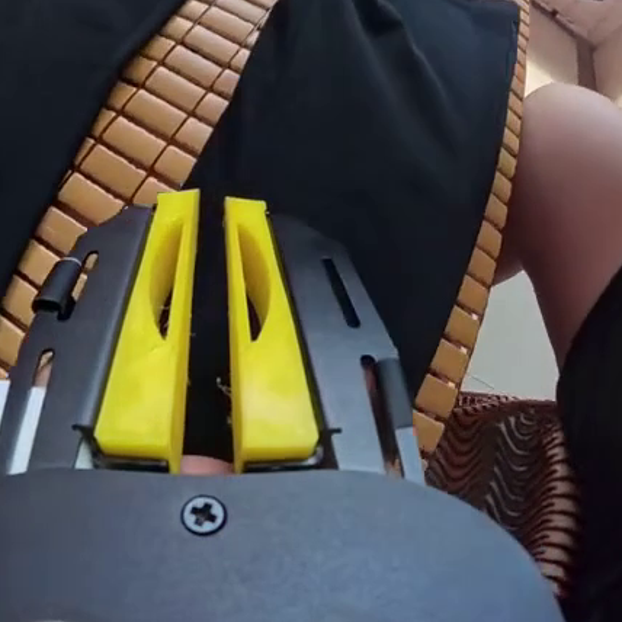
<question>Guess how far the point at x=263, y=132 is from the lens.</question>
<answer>About 285 mm.</answer>
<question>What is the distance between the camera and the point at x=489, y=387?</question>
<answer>1085 mm or so.</answer>
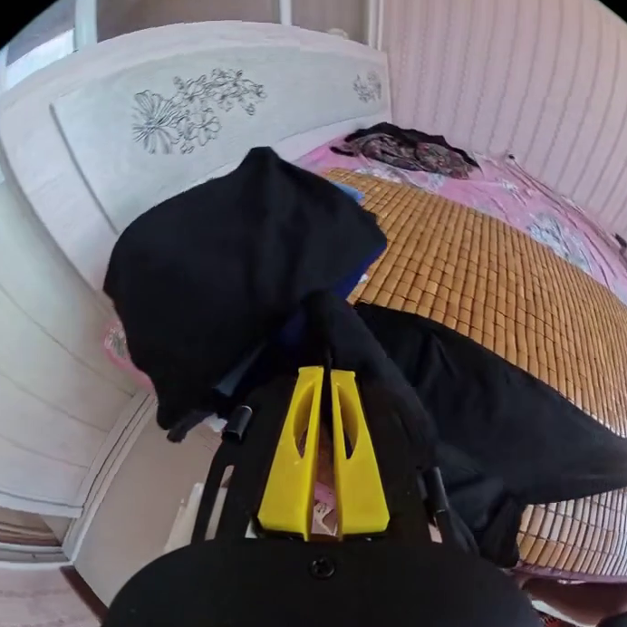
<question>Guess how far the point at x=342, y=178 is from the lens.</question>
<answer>About 895 mm.</answer>
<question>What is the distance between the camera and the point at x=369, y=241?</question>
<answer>330 mm or so.</answer>
